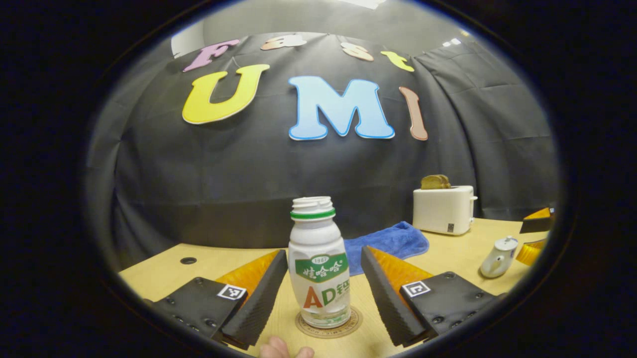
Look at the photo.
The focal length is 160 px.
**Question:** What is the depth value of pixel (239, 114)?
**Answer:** Approx. 43.9 cm.

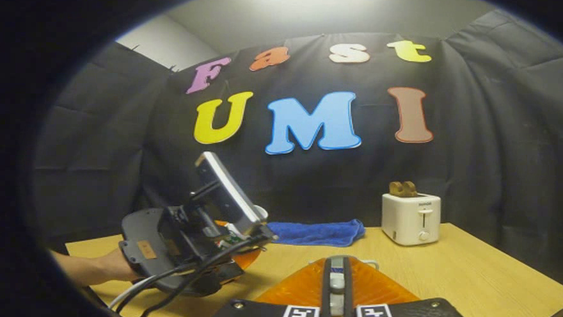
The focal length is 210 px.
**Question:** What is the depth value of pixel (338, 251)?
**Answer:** Approx. 44.9 cm.

